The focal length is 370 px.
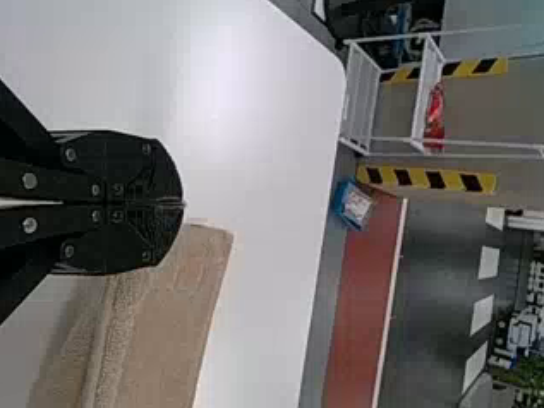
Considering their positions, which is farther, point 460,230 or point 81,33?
point 460,230

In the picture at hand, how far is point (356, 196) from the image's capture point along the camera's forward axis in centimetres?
213.4

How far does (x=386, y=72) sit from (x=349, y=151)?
0.551m

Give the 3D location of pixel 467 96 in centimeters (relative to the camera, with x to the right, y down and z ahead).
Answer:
(106.0, -58.2, 191.0)

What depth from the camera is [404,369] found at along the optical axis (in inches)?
137.57

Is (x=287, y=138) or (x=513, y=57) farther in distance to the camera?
(x=513, y=57)

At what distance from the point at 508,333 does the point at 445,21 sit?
820.7cm

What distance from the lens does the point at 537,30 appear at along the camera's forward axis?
1.620m

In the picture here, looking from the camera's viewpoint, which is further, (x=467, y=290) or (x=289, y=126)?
(x=467, y=290)

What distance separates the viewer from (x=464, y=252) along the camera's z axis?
487.8cm

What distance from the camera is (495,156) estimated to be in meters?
1.684

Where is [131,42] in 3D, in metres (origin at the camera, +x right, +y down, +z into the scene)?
(-0.127, -0.148, 0.351)

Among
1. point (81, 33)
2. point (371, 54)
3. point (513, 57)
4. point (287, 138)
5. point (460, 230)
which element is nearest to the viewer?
point (81, 33)

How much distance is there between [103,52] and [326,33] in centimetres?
182.6

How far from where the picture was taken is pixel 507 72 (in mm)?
1799

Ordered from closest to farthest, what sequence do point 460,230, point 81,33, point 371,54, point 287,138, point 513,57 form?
point 81,33, point 287,138, point 513,57, point 371,54, point 460,230

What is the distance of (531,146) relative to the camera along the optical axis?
143.8 centimetres

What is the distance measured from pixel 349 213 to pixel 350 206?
41 millimetres

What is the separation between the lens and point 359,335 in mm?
2760

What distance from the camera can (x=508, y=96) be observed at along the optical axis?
5.828 ft

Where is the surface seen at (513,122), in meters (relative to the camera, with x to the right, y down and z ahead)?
(1.217, -0.411, 1.748)

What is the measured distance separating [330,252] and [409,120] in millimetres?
913

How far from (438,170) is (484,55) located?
0.659 meters
